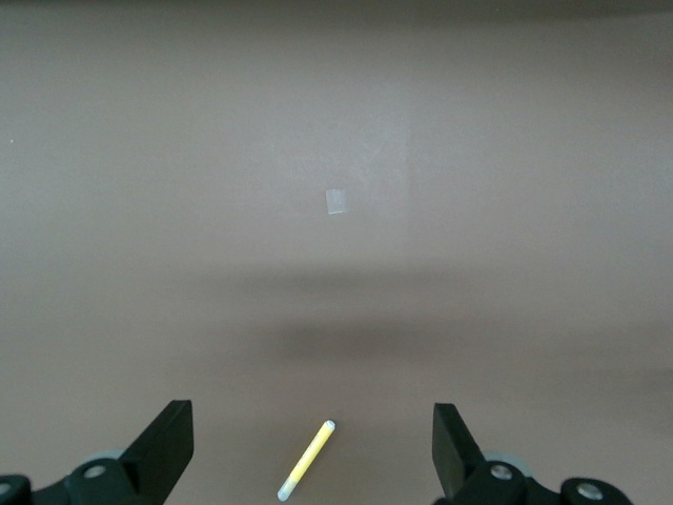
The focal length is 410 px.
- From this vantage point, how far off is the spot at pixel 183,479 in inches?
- 22.7 in
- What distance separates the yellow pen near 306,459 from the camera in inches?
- 21.9 in
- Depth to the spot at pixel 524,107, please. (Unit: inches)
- 19.6 in
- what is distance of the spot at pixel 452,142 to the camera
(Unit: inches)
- 19.9 in
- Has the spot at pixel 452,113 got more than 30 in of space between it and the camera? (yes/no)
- no
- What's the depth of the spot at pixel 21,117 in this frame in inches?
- 20.3 in
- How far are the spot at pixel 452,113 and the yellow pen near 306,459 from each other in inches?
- 19.5 in
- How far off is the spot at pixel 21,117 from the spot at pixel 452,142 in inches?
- 21.6 in
